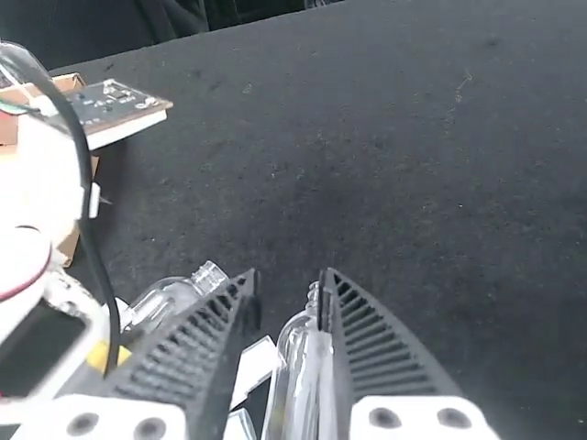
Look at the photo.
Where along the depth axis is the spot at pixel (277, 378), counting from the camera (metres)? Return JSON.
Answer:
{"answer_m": 0.205}
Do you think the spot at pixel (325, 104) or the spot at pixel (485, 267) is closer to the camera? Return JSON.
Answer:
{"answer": "spot at pixel (485, 267)"}
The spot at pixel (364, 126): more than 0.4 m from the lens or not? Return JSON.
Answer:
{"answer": false}
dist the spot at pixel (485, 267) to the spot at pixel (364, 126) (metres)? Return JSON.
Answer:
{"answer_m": 0.124}
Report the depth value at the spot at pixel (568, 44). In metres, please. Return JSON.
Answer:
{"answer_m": 0.286}
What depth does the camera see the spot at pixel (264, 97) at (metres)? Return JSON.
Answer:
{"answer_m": 0.328}
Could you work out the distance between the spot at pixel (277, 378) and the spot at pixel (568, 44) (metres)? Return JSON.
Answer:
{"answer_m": 0.292}
